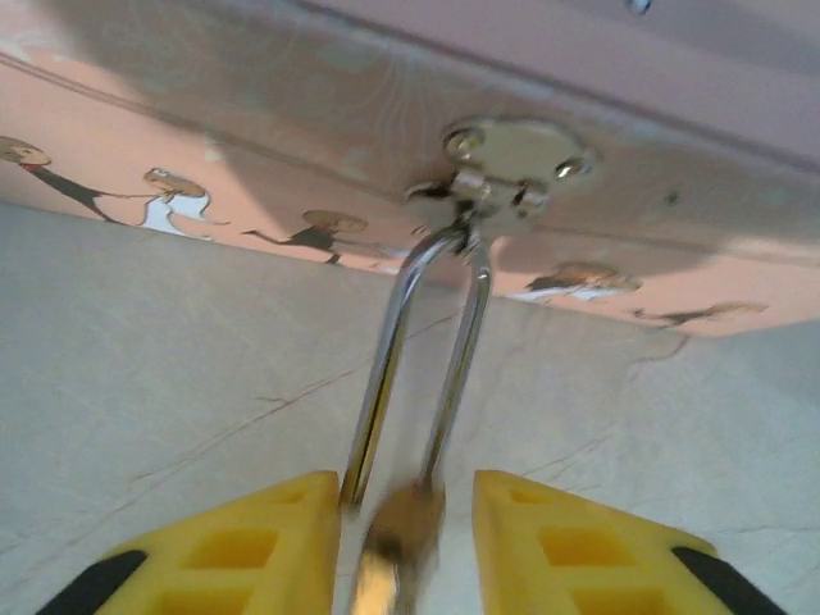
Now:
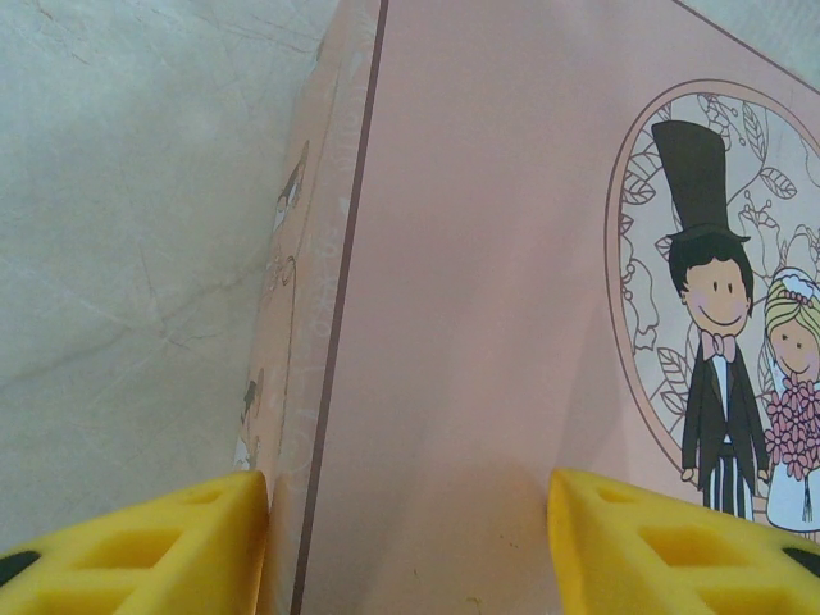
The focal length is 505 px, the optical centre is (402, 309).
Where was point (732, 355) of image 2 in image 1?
out of view
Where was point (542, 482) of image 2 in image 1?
moved
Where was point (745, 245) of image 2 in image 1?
out of view
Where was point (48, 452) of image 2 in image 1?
out of view
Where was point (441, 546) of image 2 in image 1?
out of view
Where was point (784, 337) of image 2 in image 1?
out of view
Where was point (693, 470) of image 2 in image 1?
out of view
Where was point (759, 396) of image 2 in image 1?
out of view
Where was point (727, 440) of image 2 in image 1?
out of view
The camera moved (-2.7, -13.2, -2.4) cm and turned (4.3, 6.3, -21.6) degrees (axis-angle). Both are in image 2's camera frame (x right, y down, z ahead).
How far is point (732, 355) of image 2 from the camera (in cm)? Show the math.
Match in image 1: out of view, so can't triangulate
Depth by eye ≈ 12.3 cm
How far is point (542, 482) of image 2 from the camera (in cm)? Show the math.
Match in image 1: it moved, so can't triangulate
Depth by eye ≈ 9.2 cm
